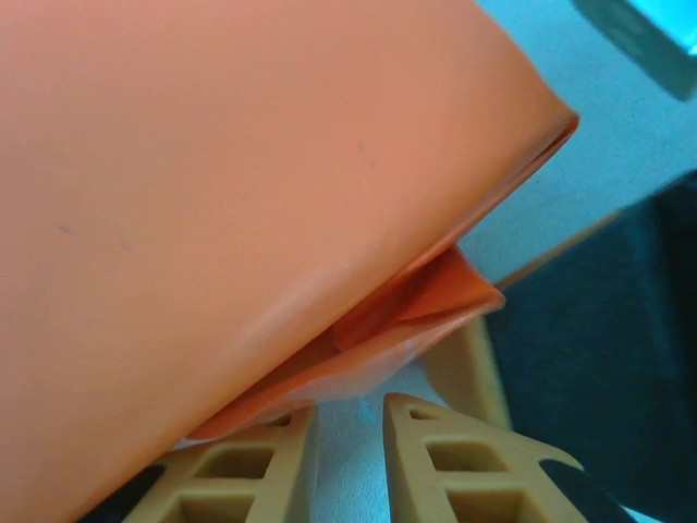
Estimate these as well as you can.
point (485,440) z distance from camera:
0.070 meters
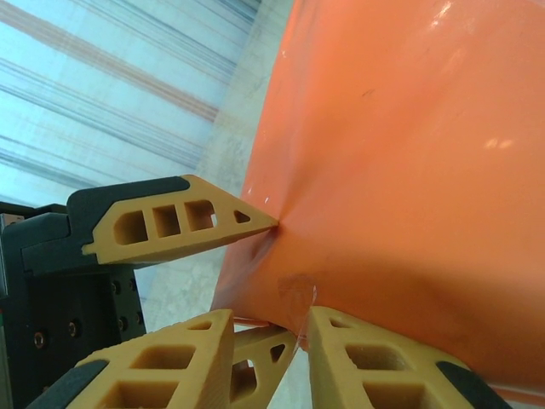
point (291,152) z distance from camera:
0.132 meters
